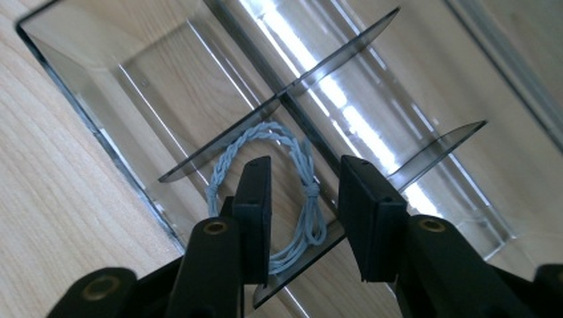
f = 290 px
Input: What distance is there between the point at (162, 143) and the point at (105, 154)? Use mm.
Output: 26 mm
Input: Quick sanity check: the point at (445, 36) more than 100 mm out from the camera? True or false?
Output: true
Input: Find the depth of the point at (186, 70). Use mm.
Output: 136 mm
Input: What's the distance to the point at (162, 143) from the camera position? Use mm.
Output: 133 mm
Input: If you stretched a string from the point at (445, 36) straight to the point at (495, 213), how long would it be? Use mm.
Output: 93 mm
Input: How far apart, point to point, are the point at (267, 68) and the point at (351, 17)? Use mm.
Output: 50 mm
Input: How far is the point at (267, 68) from where the picture was taken? Use mm.
Output: 138 mm
